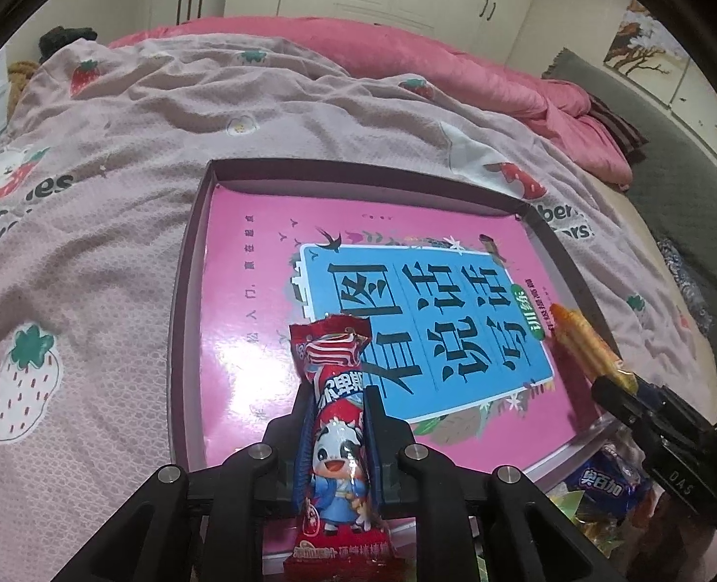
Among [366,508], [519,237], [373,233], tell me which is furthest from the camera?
[519,237]

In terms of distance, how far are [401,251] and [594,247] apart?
0.283 m

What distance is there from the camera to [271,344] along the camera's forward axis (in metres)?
0.139

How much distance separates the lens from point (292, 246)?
179 millimetres

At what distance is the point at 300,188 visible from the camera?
0.671 ft

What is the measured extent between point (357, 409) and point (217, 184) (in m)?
0.166

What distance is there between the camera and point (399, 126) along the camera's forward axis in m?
0.309

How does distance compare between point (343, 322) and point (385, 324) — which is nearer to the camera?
point (343, 322)

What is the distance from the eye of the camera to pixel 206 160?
0.658 feet

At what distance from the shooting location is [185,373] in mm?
103

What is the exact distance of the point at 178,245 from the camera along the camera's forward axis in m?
0.154

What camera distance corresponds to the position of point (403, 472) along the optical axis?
0.066 m

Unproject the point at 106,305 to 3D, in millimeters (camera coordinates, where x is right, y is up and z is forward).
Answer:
(-135, -5, 120)

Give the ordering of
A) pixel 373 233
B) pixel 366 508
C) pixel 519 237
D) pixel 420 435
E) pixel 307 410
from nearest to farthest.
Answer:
pixel 366 508
pixel 307 410
pixel 420 435
pixel 373 233
pixel 519 237

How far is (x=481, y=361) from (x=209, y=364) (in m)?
0.150

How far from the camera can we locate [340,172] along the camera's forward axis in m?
0.208

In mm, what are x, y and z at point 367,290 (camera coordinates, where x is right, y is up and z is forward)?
(5, 0, 176)

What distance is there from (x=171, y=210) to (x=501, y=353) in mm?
233

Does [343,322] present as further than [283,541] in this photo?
Yes

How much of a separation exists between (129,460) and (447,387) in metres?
0.161

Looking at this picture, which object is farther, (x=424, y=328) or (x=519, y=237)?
(x=519, y=237)

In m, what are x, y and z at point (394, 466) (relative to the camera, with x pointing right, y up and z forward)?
(0.010, -0.045, 0.068)

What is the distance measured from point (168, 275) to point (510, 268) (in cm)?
25.3
